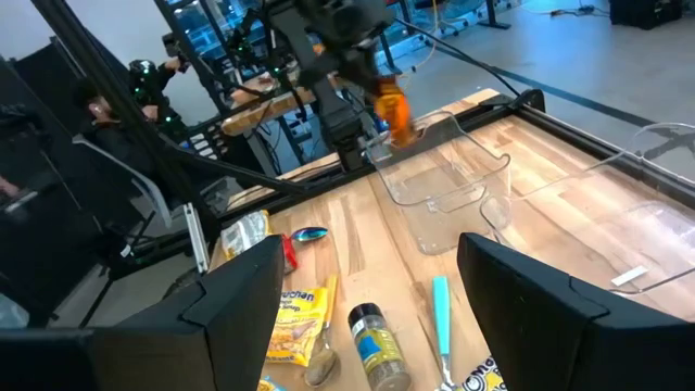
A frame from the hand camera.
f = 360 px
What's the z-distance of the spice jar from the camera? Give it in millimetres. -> 393
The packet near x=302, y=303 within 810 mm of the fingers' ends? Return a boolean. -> True
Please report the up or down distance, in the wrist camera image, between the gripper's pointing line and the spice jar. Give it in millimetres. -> down by 236
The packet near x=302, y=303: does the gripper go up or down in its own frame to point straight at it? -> down
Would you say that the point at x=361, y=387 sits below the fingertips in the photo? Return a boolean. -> True
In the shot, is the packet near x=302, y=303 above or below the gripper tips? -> Below
